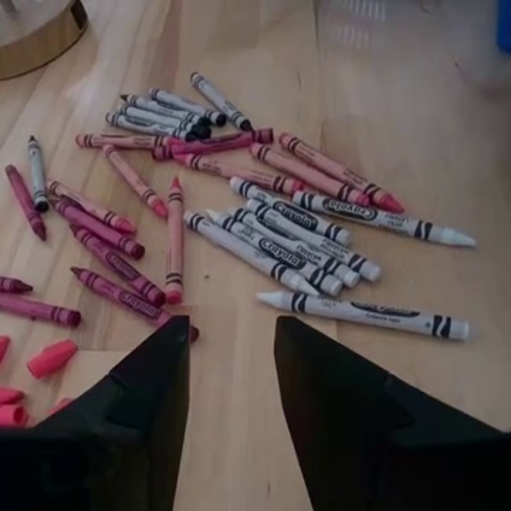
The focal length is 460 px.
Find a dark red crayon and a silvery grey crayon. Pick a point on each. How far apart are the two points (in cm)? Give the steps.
Dark red crayon: pixel (31, 310), depth ≈ 25.7 cm
Silvery grey crayon: pixel (436, 325), depth ≈ 19.6 cm
Difference across the image ≈ 19.4 cm
Depth difference = 25.7 - 19.6 = 6.1 cm
Total distance = √(difference across the image² + depth difference²) = √(19.4² + 6.1²) = 20.3 cm
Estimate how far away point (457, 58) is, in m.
0.301
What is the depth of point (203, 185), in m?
0.291
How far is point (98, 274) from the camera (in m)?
0.261
